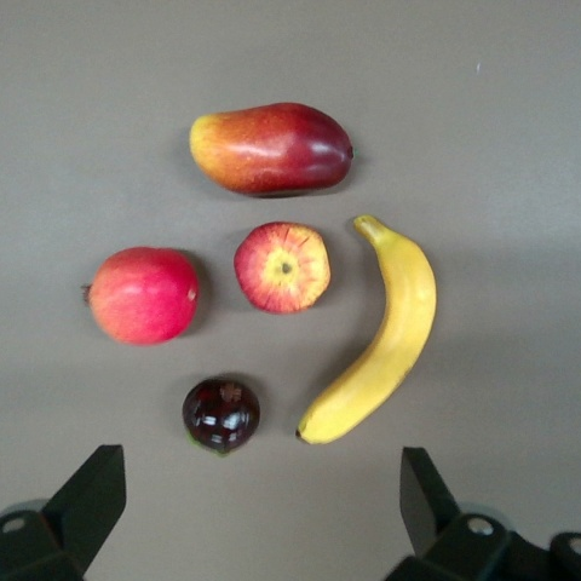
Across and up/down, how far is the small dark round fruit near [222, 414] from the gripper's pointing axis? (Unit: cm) 4.3 cm to the left and 4.5 cm down
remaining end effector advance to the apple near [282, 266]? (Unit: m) 0.175 m
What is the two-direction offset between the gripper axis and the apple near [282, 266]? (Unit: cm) 0.3 cm to the right and 6.8 cm up
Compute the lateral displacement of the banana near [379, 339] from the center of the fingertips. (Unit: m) 0.079 m to the right
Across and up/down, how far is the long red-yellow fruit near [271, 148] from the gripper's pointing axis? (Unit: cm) 0.4 cm to the left and 15.1 cm up
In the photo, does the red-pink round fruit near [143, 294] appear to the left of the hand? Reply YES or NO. YES
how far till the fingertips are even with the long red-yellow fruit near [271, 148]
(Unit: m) 0.178 m
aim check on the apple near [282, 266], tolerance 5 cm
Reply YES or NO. NO
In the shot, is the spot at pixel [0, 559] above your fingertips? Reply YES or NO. NO
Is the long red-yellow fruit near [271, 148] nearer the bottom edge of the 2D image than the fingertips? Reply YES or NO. NO
